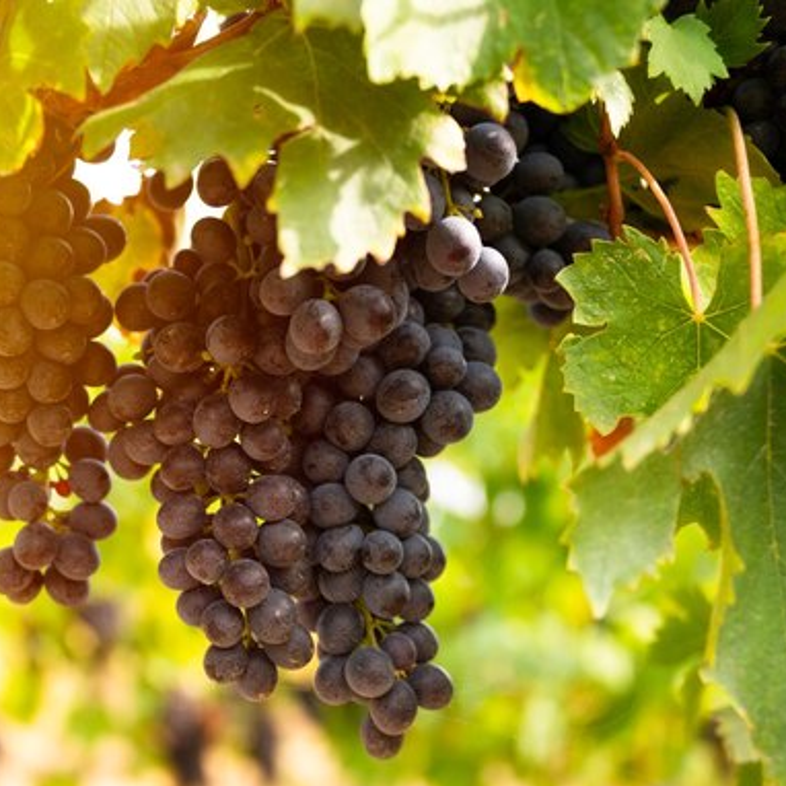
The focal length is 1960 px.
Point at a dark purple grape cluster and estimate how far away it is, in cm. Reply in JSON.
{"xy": [307, 439], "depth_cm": 54.2}
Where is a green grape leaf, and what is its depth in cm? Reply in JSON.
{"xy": [313, 124], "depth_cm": 47.5}
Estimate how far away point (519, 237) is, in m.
0.553
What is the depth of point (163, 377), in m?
0.540
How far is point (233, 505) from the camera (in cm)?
52.6
